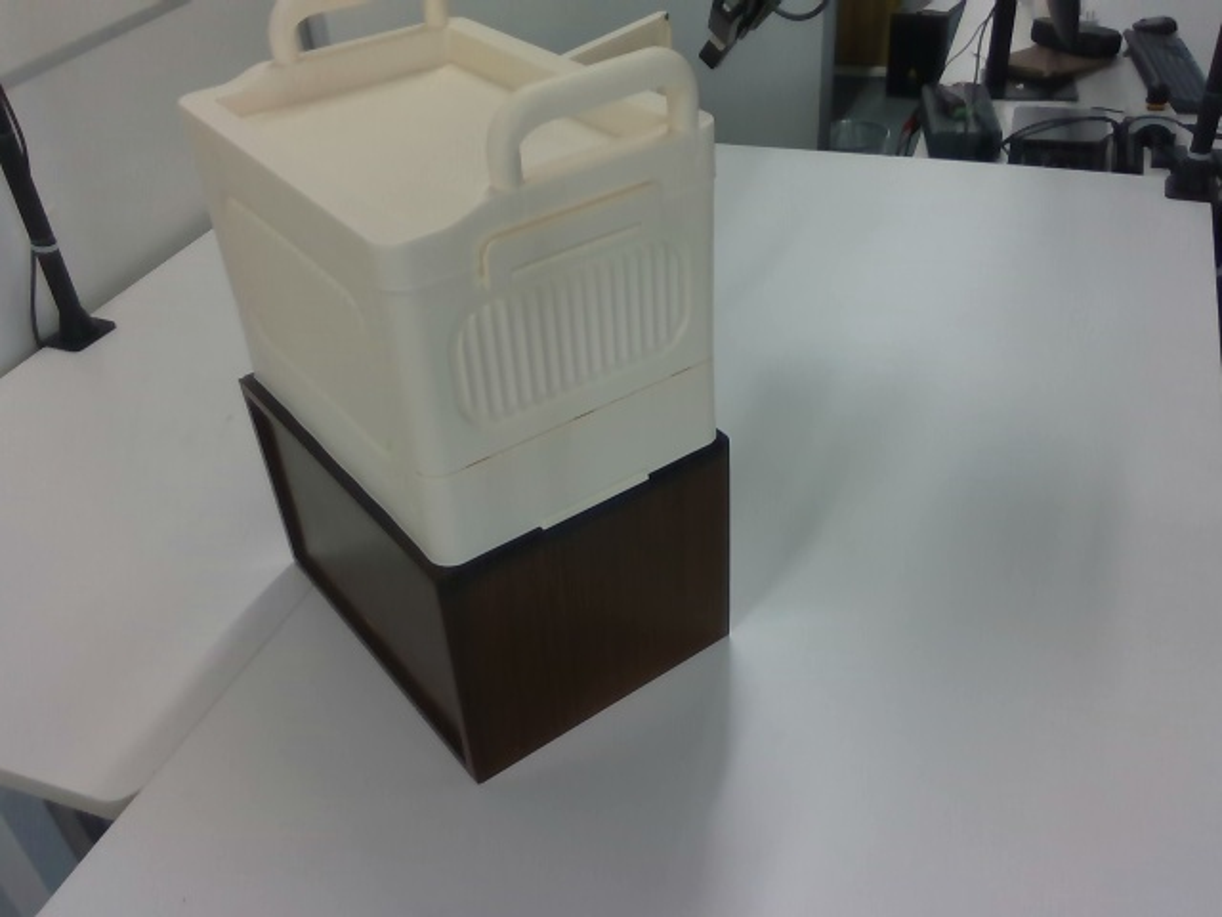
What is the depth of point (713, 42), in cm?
116.0
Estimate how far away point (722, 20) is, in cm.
109.6
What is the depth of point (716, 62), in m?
1.177
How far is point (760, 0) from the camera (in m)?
1.105
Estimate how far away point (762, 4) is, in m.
1.104
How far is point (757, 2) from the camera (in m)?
1.101
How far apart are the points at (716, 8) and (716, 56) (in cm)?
8.8
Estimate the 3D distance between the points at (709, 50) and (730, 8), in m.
0.086
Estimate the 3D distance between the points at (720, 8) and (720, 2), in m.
0.005
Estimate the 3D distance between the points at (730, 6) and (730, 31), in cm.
2.8
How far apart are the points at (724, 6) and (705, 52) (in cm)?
9.0
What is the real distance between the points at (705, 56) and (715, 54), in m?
0.012
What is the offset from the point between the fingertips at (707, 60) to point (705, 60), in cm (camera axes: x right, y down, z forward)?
-0.3, 0.4, -1.2
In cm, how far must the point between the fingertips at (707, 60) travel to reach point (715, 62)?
1.4
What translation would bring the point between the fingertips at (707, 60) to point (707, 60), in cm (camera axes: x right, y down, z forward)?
-0.1, 0.5, -1.5
